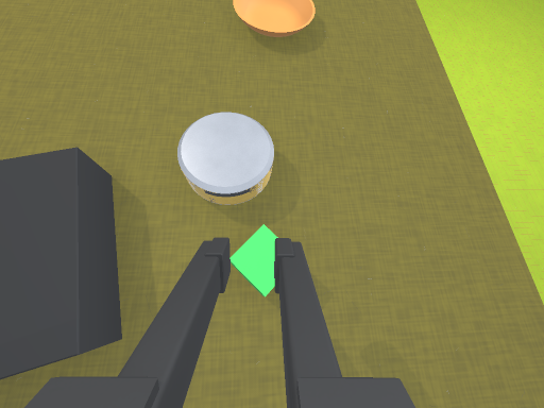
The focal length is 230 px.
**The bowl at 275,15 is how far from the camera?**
It's 32.2 centimetres away.

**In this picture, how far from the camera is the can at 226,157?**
Estimated at 19.8 centimetres.

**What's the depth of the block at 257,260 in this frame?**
Its depth is about 16.7 centimetres.

